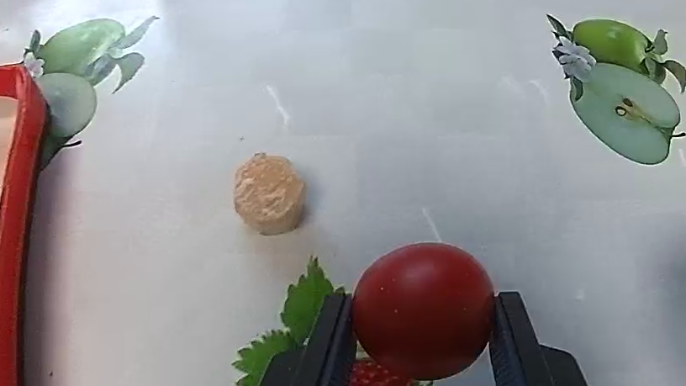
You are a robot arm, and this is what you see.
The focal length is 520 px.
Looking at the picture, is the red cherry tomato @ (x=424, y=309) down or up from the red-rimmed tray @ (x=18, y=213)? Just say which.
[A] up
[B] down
B

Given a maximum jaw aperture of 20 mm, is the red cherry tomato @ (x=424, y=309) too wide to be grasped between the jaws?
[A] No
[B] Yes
B

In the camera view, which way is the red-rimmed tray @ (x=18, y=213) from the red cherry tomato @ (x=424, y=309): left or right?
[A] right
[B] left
B

